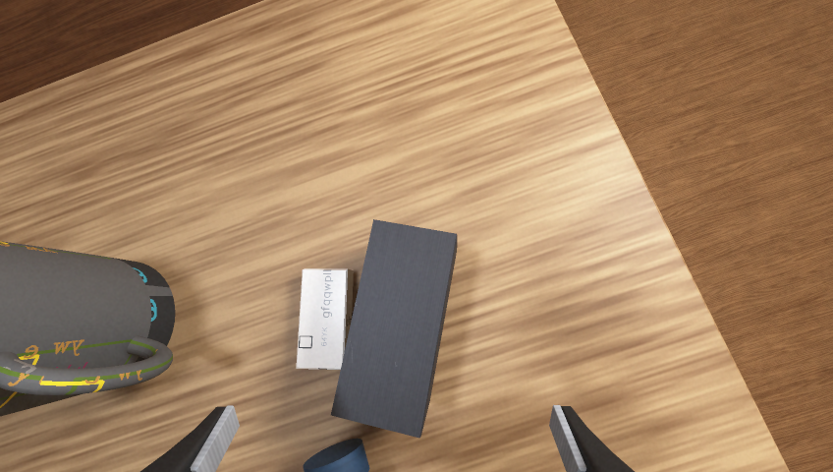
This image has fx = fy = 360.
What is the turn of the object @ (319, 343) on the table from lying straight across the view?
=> 90 degrees
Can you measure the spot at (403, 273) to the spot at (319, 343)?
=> 3.0 inches
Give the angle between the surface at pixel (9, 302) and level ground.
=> 90 degrees
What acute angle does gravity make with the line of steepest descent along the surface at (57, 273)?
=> 1 degree
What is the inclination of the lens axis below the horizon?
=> 78 degrees
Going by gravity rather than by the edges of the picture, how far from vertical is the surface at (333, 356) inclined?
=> 90 degrees
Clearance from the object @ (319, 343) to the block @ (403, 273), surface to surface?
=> 0.4 inches
